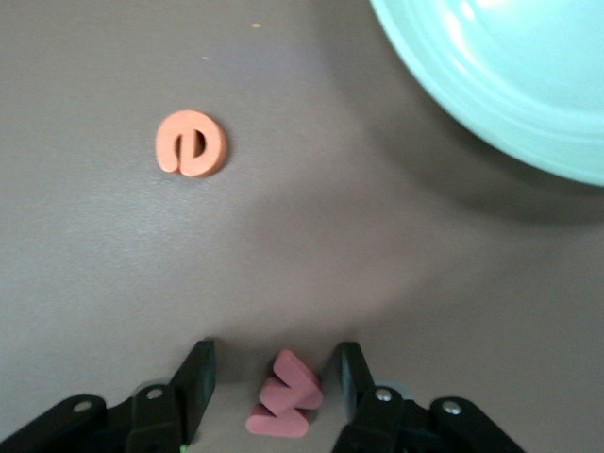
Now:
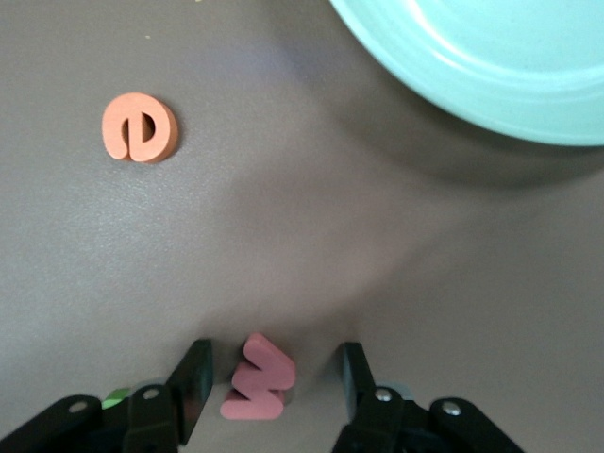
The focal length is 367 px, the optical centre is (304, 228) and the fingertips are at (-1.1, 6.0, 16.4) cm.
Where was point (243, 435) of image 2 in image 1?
[265, 450]
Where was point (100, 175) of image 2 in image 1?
[149, 185]
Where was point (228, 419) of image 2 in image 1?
[253, 434]
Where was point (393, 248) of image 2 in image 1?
[412, 268]
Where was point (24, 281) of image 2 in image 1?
[68, 282]
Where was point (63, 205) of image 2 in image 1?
[112, 212]
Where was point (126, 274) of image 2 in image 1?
[165, 282]
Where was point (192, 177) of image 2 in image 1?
[236, 194]
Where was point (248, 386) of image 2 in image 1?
[275, 402]
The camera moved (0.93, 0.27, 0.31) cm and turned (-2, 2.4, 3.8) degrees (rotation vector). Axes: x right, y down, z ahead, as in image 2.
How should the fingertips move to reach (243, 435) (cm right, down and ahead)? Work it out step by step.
In image 1: (265, 450)
Lens distortion: small
With the camera's turn undone = (265, 450) rotated by (2, -2.4, -3.8) degrees = (265, 436)
Disparity in x = 265 - 243 = 22 px
Pixels from centre = 265 - 304 = -39 px
Depth = (focal length × move right - pixels from centre × move ahead) / disparity = (367 × 0.93 - (-39) × 0.31) / 22 = (341.31 - (-12.09)) / 22 = 353.4 / 22 = 16.1 cm
Right of the camera ≈ -2.7 cm
Down from the camera ≈ 9.3 cm
Offset = (right, down, depth) - fingertips = (-2.7, 9.3, 16.1) - (-1.1, 6.0, 16.4) = (-1.6, 3.3, -0.3) cm
Between the fingers? no
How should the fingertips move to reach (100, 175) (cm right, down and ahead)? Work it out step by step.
In image 1: (149, 185)
Lens distortion: small
With the camera's turn undone = (149, 185) rotated by (2, -2.4, -3.8) degrees = (127, 182)
Disparity in x = 127 - 100 = 27 px
Pixels from centre = 127 - 304 = -177 px
Depth = (focal length × move right - pixels from centre × move ahead) / disparity = (367 × 0.93 - (-177) × 0.31) / 27 = (341.31 - (-54.87)) / 27 = 396.18 / 27 = 14.7 cm
Right of the camera = (x - centre x) × depth / focal length = (100 - 304) × 14.7 / 367 = -8.2 cm
Down from the camera = (y - centre y) × depth / focal length = (175 - 228) × 14.7 / 367 = -2.1 cm
Offset = (right, down, depth) - fingertips = (-8.2, -2.1, 14.7) - (-1.1, 6.0, 16.4) = (-7.1, -8.1, -1.7) cm
Between the fingers? no
